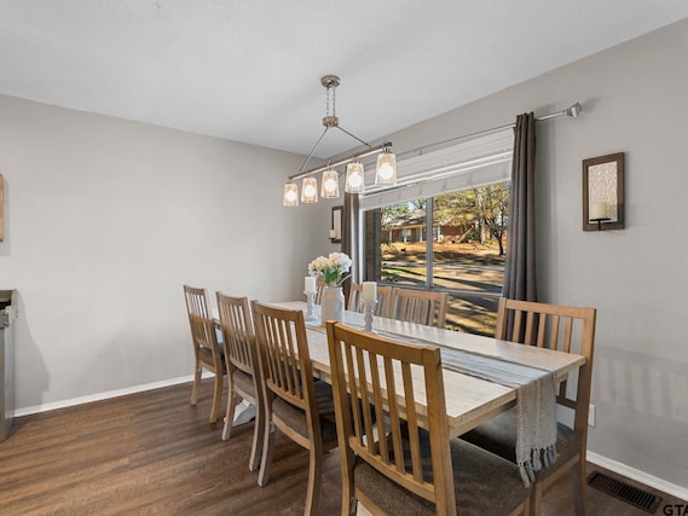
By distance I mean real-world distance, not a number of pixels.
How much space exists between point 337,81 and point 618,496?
293 centimetres

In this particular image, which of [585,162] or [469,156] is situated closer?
[585,162]

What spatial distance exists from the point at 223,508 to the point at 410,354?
4.75ft

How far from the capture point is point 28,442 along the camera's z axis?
247 cm

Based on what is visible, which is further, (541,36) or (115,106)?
(115,106)

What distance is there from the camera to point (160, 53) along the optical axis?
2295mm

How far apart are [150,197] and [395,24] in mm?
2610

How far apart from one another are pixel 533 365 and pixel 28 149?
12.3 feet

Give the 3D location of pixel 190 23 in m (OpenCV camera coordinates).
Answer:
(-0.82, -1.25, 2.01)

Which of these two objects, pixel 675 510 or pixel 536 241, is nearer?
pixel 675 510

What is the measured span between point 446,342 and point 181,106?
2.75 meters

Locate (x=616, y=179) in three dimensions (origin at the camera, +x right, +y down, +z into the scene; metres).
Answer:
(1.57, -0.45, 2.23)

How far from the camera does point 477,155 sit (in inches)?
115

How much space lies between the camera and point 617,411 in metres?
2.25

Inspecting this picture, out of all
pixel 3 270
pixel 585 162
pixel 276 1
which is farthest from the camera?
pixel 3 270

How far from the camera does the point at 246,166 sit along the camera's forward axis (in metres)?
4.06

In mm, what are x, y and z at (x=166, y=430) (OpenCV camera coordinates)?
(-1253, 1218, 2653)

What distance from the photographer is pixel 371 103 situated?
3039 millimetres

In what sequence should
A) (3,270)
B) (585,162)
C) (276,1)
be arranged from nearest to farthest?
(276,1), (585,162), (3,270)

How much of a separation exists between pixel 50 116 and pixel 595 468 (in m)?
4.58

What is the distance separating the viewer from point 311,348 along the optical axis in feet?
6.58

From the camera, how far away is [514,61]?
7.91 feet

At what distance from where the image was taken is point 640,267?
216cm
